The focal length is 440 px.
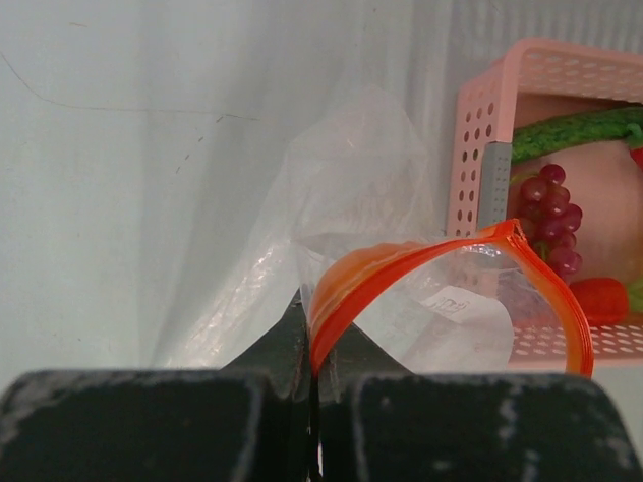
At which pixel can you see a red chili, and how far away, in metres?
(600, 300), 0.348 metres

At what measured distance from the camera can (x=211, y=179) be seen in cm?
30.9

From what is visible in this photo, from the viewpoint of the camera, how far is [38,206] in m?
0.286

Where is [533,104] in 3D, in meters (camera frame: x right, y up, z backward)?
(0.175, 0.113, -0.358)

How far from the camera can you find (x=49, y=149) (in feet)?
0.933

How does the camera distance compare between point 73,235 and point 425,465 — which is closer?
point 425,465

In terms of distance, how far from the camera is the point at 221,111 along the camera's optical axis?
307mm

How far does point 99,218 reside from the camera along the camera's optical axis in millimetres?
295

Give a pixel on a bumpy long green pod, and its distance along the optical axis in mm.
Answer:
[600, 126], 343 mm

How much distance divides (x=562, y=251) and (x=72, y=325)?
354 millimetres

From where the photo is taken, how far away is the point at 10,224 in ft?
0.929

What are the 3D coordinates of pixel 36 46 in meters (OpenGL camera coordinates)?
(-0.182, 0.124, -0.277)

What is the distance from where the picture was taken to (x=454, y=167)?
34.3 cm

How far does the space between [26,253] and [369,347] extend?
11.13 inches

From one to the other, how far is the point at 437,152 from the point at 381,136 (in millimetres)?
49

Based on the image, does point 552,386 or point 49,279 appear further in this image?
point 49,279

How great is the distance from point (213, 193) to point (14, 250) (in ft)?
0.437

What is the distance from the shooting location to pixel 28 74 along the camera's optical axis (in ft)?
0.911

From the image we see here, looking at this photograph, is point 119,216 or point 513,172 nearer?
point 119,216
